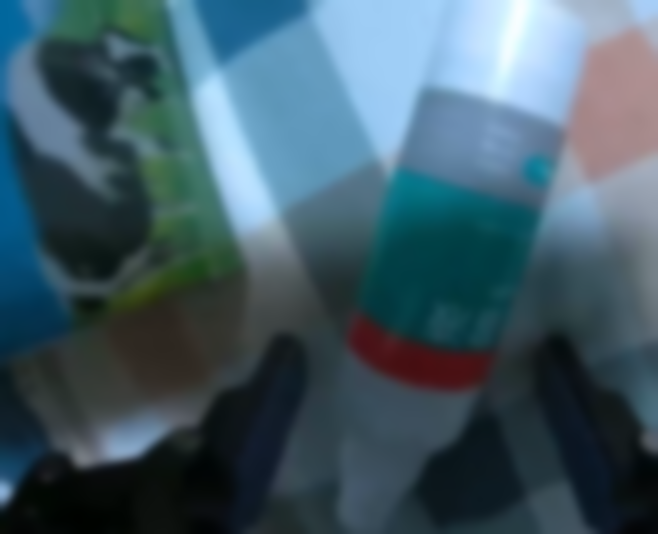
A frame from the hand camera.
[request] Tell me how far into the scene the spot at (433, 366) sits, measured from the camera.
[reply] That's 10.1 centimetres.
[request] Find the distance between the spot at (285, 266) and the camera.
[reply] It's roughly 13.8 centimetres from the lens.
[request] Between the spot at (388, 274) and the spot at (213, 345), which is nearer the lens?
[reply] The spot at (388, 274) is nearer.
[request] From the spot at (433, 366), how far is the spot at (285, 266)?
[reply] Close to 5.4 centimetres.
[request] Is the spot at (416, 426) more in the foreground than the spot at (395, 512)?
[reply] yes
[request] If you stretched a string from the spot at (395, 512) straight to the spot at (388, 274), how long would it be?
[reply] roughly 8.8 centimetres
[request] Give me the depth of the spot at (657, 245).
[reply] Roughly 10.5 centimetres from the viewpoint.
